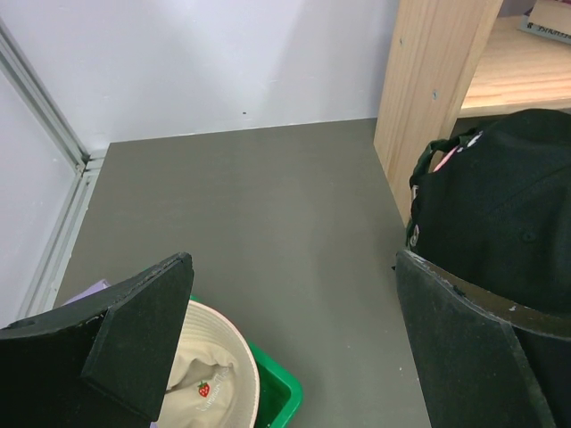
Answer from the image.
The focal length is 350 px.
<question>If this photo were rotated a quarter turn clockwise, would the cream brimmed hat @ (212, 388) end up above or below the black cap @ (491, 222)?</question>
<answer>above</answer>
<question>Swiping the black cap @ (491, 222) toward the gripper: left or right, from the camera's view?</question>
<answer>left</answer>
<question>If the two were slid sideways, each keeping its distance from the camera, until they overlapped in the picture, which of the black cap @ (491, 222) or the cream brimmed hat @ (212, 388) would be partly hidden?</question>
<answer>the cream brimmed hat</answer>
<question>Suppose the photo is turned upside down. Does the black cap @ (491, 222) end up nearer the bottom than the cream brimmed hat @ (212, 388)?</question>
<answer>yes</answer>
